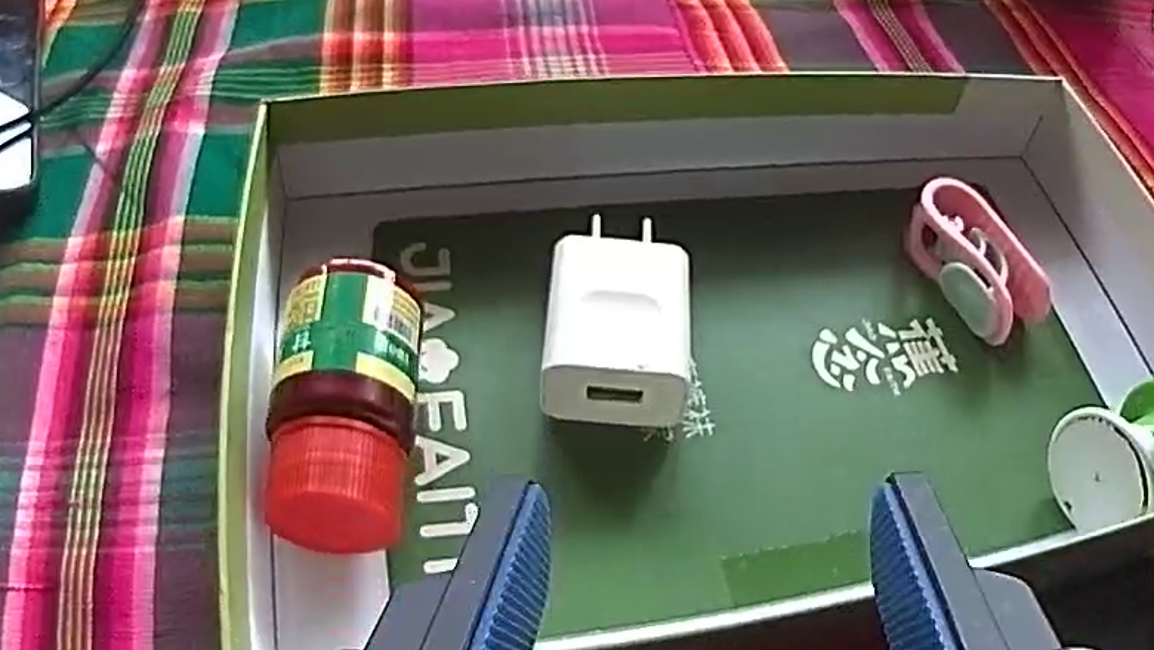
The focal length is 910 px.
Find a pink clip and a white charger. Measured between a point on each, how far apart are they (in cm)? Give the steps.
Pink clip: pixel (977, 261), depth ≈ 23.6 cm
White charger: pixel (614, 327), depth ≈ 19.8 cm
Offset in the image plane ≈ 9.4 cm
Depth offset = 23.6 - 19.8 = 3.8 cm
Straight-line distance = √(offset in the image plane² + depth offset²) = √(9.4² + 3.8²) = 10.1 cm
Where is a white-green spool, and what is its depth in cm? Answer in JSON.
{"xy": [1129, 453], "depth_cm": 18.3}
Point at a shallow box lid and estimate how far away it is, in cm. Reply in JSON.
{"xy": [648, 132], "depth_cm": 24.8}
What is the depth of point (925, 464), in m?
0.211
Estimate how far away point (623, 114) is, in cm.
24.2
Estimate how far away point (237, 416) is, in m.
0.157
